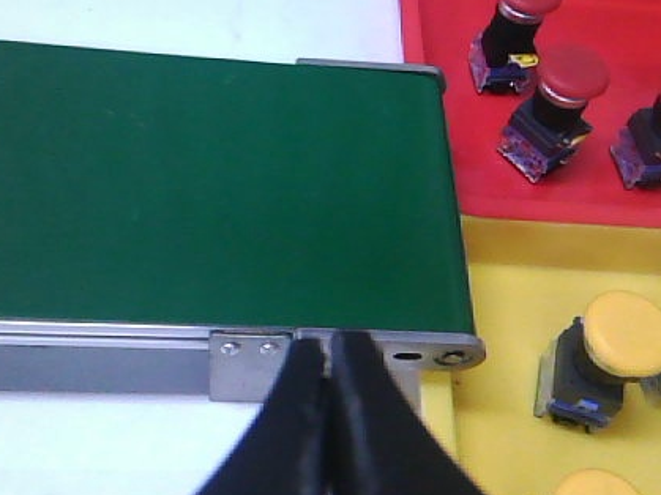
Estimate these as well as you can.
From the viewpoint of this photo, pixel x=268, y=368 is 33.6 centimeters away.
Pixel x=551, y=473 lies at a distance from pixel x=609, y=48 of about 30.1 centimeters.
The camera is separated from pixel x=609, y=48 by 52.6 centimeters.
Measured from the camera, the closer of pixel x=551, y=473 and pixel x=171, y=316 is pixel x=171, y=316.
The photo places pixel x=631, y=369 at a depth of 31.6 centimeters.
